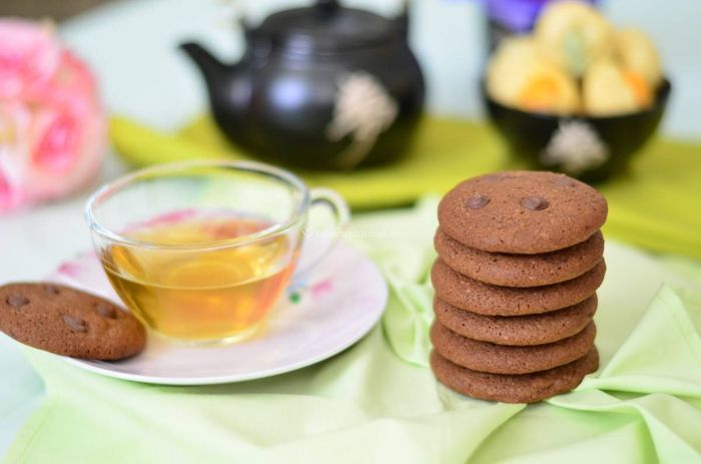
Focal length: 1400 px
Any idea how far the white saucer at pixel (264, 355) is from the black bowl at pixel (578, 136)?
1) 102 cm 2) 52 cm 3) 26 cm 4) 13 cm
=> 3)
Any idea how far the stack of chocolate cookie at pixel (517, 286) is from the clear glass cup at pixel (205, 244)?
1) 14 cm 2) 7 cm
=> 1)
Is the clear glass cup small enough across to fit a 4.2 cm opening?
1) No 2) Yes
=> 1)
